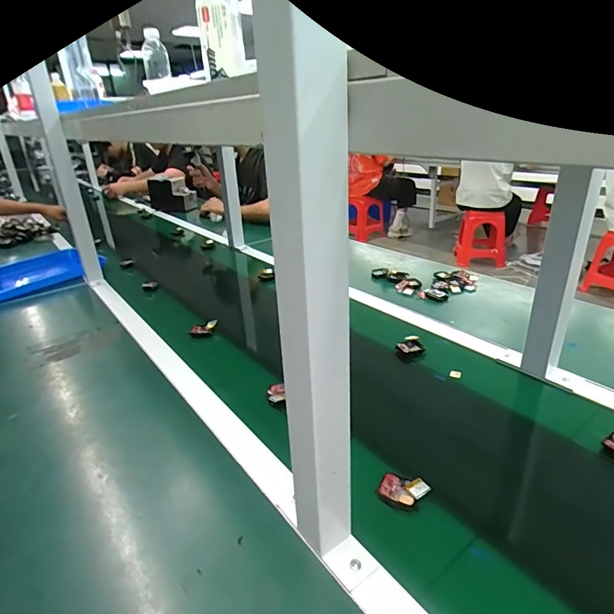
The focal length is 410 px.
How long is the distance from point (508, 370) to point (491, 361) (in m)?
0.03

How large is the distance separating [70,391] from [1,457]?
0.14 metres

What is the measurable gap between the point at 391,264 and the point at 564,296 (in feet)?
1.81

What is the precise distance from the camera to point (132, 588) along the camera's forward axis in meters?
0.38

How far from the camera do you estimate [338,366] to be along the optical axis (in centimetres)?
32.4

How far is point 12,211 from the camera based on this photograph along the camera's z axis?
4.654ft

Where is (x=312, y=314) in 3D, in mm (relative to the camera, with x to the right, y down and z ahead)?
(4, 6, 291)

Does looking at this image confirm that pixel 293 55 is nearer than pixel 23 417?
Yes

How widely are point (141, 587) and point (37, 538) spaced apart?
137mm

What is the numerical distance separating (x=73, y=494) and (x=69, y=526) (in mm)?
43

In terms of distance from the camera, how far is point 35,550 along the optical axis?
41.6cm

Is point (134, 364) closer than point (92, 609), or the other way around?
point (92, 609)

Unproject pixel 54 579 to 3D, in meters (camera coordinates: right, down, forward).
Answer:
(-0.240, 0.259, 0.393)

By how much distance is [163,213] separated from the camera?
5.873ft

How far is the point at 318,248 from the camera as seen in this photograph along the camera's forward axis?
27.6 centimetres

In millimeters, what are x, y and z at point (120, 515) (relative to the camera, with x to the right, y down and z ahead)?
(-202, 227, 451)

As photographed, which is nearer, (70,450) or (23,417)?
(70,450)

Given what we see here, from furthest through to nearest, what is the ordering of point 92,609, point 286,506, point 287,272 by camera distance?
point 286,506, point 92,609, point 287,272

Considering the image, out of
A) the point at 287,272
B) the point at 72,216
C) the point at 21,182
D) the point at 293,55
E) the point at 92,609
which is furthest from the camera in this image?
the point at 21,182

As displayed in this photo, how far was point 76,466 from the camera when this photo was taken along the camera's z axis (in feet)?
1.69

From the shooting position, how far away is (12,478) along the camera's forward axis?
0.51m

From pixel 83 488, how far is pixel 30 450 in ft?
0.41

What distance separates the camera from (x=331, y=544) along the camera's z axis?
0.40 m
